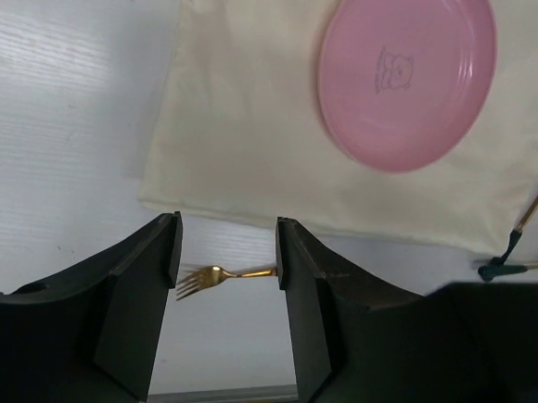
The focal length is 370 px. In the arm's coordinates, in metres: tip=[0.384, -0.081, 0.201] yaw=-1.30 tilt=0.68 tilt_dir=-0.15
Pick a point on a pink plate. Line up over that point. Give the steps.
Pink plate: at (405, 60)
Where the gripper would land: (169, 150)
Gap right in the picture ~ 0.233 m
Gap up in the picture ~ 0.080 m
Picture right, in the arm's axes = (cos(yaw), sin(yaw)) = (cos(-1.30), sin(-1.30)) = (0.267, -0.964)
Picture up, in the arm's axes = (-sin(yaw), cos(yaw)) = (0.964, 0.267)
Move = gap right * picture right + gap up * picture up = 0.233 * (0.267, -0.964) + 0.080 * (0.964, 0.267) = (0.139, -0.203) m
Goal = tip + move = (0.384, -0.081) + (0.139, -0.203) = (0.523, -0.284) m
Length of the move = sqrt(0.139**2 + (-0.203)**2) = 0.246 m
Lined up before moving (within 0.02 m)? 0.246 >= 0.02, so no
